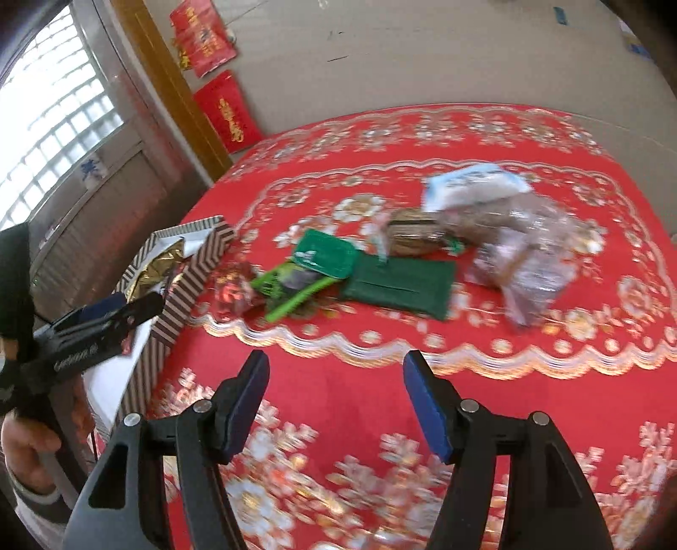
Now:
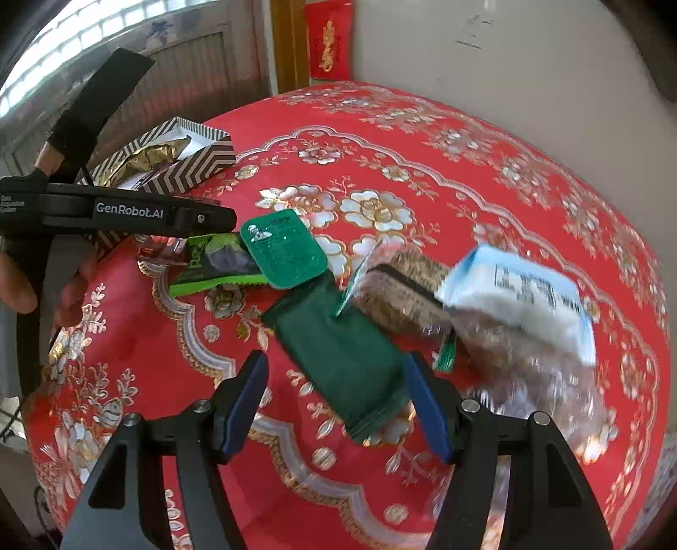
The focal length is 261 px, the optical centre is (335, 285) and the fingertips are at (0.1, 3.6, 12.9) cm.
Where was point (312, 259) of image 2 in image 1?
[346, 249]
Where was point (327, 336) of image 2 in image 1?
[384, 277]
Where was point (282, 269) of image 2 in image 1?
[335, 265]
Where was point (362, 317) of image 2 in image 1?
[396, 257]
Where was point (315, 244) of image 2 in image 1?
[342, 241]
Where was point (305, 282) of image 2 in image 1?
[353, 263]
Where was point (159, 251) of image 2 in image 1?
[233, 307]
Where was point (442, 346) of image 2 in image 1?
[448, 241]
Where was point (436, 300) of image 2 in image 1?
[427, 221]
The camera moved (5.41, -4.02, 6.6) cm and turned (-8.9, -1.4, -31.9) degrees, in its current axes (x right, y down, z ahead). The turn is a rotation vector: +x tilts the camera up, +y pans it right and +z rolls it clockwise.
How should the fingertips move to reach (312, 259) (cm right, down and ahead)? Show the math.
Same point in image 1: (346, 249)
Lens distortion: small
Corrected for the turn = (346, 249) rotated by (8.9, 1.4, 31.9) degrees = (382, 222)
Shift in x = 382 - 312 = 70 px
Pixels from centre = 382 - 335 = 47 px
Depth = (focal length · move right - pixels from centre · move ahead) / shift = (261 · 5.41 - 47 · 6.6) / 70 = (1412.01 - 310.2) / 70 = 1101.81 / 70 = 15.7 cm
Right of the camera = (x - centre x) · depth / focal length = (312 - 335) · 15.7 / 261 = -1.4 cm
Down from the camera = (y - centre y) · depth / focal length = (259 - 285) · 15.7 / 261 = -1.6 cm
Offset = (right, down, depth) - fingertips = (-1.4, -1.6, 15.7) - (0.1, 3.6, 12.9) = (-1.5, -5.2, 2.8) cm
Would closing now pinch that exact spot? no
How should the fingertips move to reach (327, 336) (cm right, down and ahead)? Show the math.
Same point in image 1: (384, 277)
Lens distortion: small
Corrected for the turn = (384, 277) rotated by (8.9, 1.4, 31.9) degrees = (399, 267)
Shift in x = 399 - 327 = 72 px
Pixels from centre = 399 - 335 = 64 px
Depth = (focal length · move right - pixels from centre · move ahead) / shift = (261 · 5.41 - 64 · 6.6) / 72 = (1412.01 - 422.4) / 72 = 989.61 / 72 = 13.7 cm
Right of the camera = (x - centre x) · depth / focal length = (327 - 335) · 13.7 / 261 = -0.4 cm
Down from the camera = (y - centre y) · depth / focal length = (336 - 285) · 13.7 / 261 = 2.7 cm
Offset = (right, down, depth) - fingertips = (-0.4, 2.7, 13.7) - (0.1, 3.6, 12.9) = (-0.5, -0.9, 0.8) cm
Would closing now pinch that exact spot? maybe
